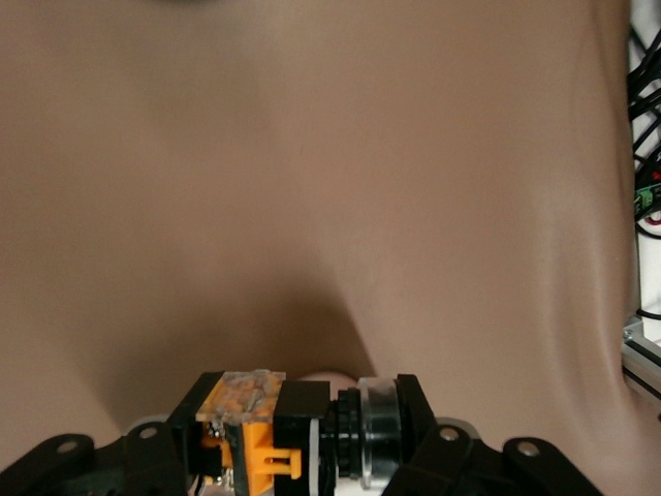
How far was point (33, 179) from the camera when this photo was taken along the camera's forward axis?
0.310m

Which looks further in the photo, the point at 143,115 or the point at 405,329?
the point at 405,329

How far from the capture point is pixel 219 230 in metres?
0.343

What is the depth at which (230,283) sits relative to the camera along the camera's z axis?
360 millimetres

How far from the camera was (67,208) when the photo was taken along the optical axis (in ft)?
1.050

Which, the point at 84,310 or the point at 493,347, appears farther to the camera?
the point at 493,347

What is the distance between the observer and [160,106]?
0.306m

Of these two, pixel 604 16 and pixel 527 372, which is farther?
pixel 527 372

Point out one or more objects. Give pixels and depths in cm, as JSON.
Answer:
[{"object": "switch", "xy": [270, 429], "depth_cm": 11.8}]

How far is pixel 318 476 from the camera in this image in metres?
0.117

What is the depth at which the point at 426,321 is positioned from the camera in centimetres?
40.1

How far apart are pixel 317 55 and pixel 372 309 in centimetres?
22.8

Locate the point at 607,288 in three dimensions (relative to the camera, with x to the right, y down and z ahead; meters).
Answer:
(0.287, 0.038, 0.416)

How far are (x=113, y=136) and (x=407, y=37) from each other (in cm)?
24.3

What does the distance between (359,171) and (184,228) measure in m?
0.157

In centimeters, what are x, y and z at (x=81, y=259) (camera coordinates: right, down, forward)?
(-21.3, 0.6, 33.5)

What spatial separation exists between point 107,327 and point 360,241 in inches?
9.46

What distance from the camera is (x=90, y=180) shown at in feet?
1.036
